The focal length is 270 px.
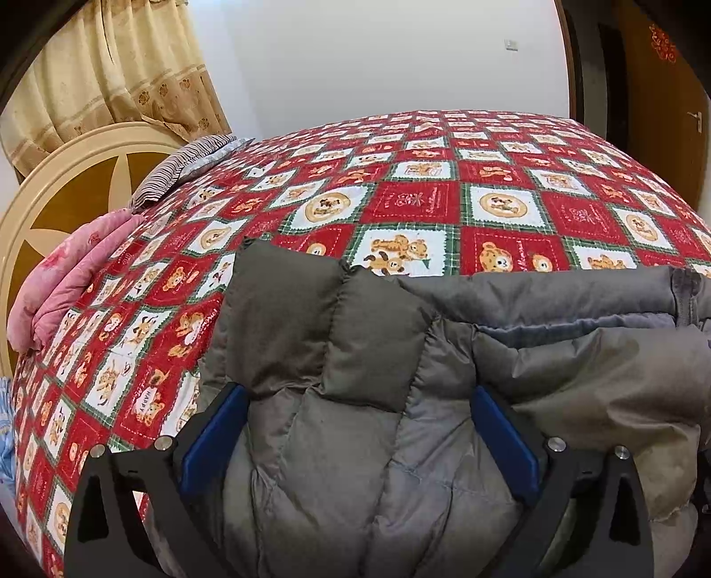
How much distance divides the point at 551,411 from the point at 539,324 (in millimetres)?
37

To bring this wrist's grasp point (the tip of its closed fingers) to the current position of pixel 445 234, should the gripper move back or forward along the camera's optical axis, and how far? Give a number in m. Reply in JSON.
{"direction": "forward", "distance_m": 0.091}

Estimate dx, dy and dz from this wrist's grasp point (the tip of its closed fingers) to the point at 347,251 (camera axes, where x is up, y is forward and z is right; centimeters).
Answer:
(8.2, 10.3, -0.9)

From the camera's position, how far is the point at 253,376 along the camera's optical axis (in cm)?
10.1

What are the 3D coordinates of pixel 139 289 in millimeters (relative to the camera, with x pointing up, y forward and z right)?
(25, 311, -326)

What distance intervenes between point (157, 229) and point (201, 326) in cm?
44.6

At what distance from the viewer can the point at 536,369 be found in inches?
3.50

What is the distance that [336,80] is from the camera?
4.945 ft

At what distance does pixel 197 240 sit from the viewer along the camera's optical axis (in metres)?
0.362

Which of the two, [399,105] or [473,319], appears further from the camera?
[399,105]

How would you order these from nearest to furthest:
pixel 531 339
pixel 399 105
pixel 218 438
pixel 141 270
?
pixel 218 438 < pixel 531 339 < pixel 141 270 < pixel 399 105

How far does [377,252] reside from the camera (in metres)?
0.223

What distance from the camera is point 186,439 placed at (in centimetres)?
6.4

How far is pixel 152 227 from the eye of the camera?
477mm

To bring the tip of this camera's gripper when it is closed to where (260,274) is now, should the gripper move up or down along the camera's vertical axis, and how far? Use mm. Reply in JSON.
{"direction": "up", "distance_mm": 47}

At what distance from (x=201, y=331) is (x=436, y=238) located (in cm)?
21.8

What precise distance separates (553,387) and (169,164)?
139.9 cm

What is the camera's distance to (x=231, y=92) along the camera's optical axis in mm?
1468

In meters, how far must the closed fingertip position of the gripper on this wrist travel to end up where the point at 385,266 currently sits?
0.104

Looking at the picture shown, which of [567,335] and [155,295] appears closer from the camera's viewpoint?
[567,335]

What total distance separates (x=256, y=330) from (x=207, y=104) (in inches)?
76.63

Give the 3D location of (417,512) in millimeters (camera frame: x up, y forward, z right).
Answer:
(-66, 68, 19)

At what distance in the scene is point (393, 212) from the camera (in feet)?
0.853

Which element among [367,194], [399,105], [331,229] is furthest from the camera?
[399,105]

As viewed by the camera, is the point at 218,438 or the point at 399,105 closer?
the point at 218,438

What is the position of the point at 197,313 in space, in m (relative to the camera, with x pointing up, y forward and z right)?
(-0.007, 0.232, -0.155)

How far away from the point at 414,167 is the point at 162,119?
5.362 feet
